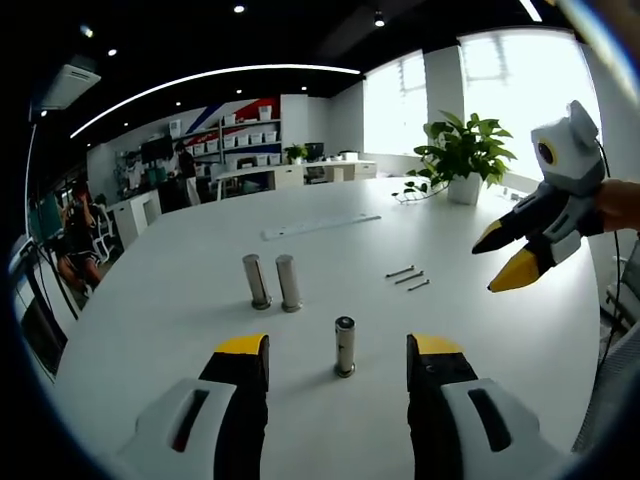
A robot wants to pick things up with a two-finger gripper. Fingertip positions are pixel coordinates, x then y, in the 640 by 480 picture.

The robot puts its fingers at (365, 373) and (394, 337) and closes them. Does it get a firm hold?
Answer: No

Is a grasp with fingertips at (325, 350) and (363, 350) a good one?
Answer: Yes

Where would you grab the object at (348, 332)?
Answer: [[319, 332], [370, 367]]

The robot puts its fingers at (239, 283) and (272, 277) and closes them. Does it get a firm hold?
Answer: Yes

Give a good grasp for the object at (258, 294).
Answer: [[239, 285], [273, 277]]

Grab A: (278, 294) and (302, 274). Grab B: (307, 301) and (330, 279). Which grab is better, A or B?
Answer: A

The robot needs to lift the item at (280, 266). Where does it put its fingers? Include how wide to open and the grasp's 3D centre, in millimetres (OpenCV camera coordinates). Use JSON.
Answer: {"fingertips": [[270, 285], [306, 279]], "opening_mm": 41, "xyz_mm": [-49, 43, 228]}

